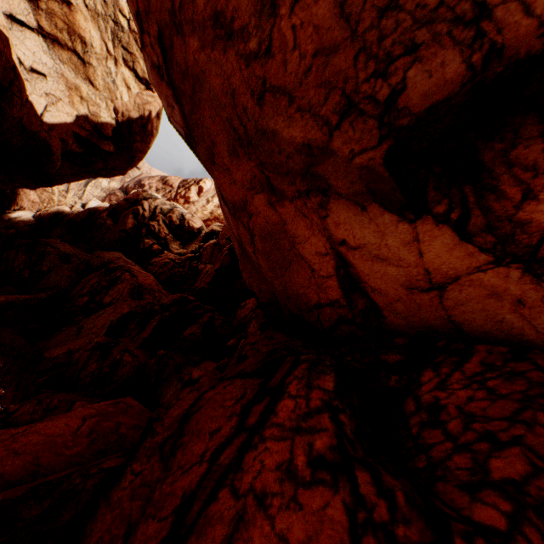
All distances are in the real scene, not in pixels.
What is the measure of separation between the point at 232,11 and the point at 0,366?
1934 centimetres

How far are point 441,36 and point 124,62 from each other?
78.4ft

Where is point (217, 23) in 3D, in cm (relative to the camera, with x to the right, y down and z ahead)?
(-105, -478, 523)

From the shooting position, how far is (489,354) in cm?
461

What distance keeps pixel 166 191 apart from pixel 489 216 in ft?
145

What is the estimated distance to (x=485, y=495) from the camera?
2.71 meters

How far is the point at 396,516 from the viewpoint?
2732 millimetres

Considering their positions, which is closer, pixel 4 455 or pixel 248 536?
pixel 248 536

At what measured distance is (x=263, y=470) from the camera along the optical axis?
371 centimetres

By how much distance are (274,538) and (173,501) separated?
2.34 m

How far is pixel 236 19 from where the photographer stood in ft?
16.6

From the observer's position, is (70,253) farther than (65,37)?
Yes

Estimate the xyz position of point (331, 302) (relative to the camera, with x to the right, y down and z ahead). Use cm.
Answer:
(183, 94, 843)

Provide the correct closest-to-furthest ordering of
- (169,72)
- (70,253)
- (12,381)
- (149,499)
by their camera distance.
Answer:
(149,499) < (169,72) < (12,381) < (70,253)

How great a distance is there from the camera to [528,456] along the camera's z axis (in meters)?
2.89

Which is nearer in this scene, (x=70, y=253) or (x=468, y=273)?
(x=468, y=273)

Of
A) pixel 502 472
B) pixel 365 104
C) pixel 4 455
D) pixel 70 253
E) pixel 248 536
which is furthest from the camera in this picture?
pixel 70 253

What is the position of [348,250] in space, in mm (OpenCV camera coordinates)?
(1960, -552, 6930)

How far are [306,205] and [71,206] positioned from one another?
143 feet

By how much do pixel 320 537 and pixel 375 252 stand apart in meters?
5.23

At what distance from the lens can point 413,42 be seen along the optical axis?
384 cm

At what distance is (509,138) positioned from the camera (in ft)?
13.0

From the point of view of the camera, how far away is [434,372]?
16.0 feet
